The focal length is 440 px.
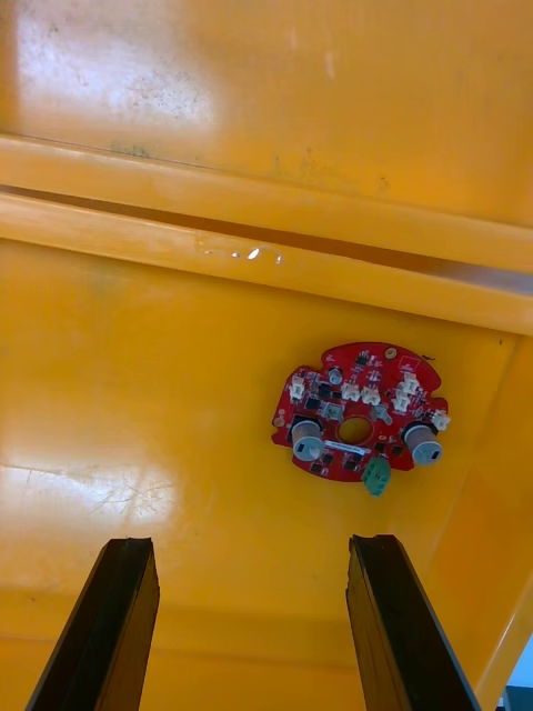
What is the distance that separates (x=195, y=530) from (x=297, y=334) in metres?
0.14

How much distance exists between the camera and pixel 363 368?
0.733 ft

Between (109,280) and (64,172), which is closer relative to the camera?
(64,172)

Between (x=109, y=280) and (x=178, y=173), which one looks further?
(x=109, y=280)

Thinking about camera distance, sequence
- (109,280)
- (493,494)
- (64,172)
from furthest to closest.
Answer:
(493,494)
(109,280)
(64,172)

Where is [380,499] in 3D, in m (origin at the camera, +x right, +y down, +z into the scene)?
(0.076, 0.094, 0.266)

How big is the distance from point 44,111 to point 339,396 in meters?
0.19

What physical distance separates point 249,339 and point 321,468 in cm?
8.7

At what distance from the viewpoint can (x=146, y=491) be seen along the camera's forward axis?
25.6cm

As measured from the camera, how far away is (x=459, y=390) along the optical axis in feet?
0.80

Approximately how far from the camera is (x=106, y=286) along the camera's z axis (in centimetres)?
21.8

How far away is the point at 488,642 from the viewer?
0.737 ft

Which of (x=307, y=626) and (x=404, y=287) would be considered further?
(x=307, y=626)

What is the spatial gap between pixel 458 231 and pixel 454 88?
91mm

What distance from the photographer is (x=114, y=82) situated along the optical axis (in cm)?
19.1

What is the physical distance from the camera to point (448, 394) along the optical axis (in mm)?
245

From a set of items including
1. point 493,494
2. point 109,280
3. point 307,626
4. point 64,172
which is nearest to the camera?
point 64,172

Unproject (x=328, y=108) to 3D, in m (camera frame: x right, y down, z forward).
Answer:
(0.033, -0.108, 0.197)

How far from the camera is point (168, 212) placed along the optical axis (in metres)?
0.15

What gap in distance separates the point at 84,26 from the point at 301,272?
0.14m

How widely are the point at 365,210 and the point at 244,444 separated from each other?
150 millimetres

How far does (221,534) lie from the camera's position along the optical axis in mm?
268

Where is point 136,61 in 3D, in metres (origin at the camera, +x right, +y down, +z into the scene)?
(-0.052, -0.124, 0.189)
